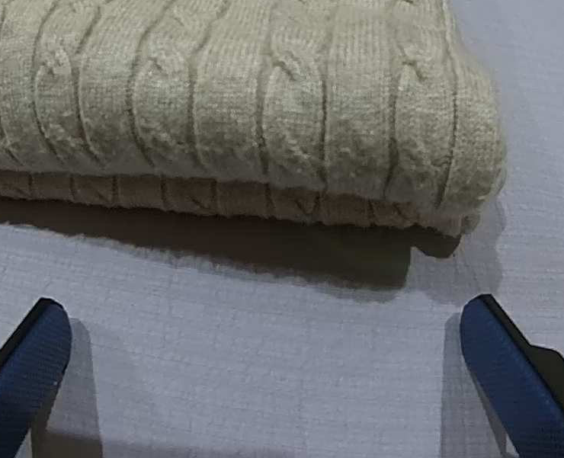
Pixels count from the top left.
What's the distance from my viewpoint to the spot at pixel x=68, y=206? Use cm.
Around 13.0 cm
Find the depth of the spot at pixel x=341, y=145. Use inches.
Around 3.6 in
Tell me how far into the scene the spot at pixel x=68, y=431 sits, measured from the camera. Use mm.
Around 99 mm
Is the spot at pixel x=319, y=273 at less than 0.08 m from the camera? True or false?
False
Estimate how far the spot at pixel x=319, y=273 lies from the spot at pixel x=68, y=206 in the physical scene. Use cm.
Around 7.6 cm
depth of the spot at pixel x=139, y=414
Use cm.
Around 10.3 cm
